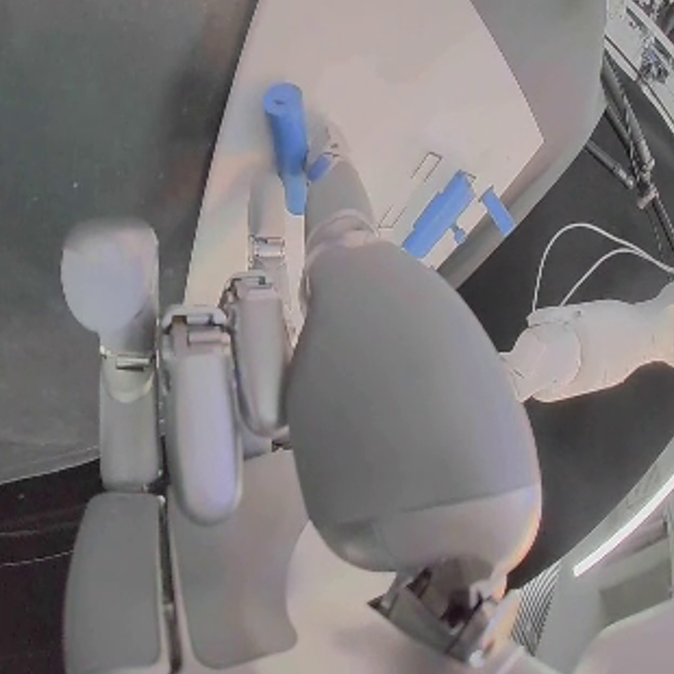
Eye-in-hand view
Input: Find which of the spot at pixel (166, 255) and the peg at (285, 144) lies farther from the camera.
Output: It's the spot at pixel (166, 255).
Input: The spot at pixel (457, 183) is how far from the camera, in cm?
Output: Roughly 17.4 cm.
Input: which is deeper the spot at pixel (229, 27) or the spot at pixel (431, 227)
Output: It's the spot at pixel (431, 227).
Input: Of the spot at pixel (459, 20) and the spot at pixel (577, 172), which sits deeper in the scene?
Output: Farther: the spot at pixel (577, 172)
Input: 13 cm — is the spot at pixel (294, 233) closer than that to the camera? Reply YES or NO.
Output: NO
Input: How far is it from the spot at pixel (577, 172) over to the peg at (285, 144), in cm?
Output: 81.8 cm or so.
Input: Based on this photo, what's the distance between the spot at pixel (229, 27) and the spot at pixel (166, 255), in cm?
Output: My estimate is 9.0 cm.
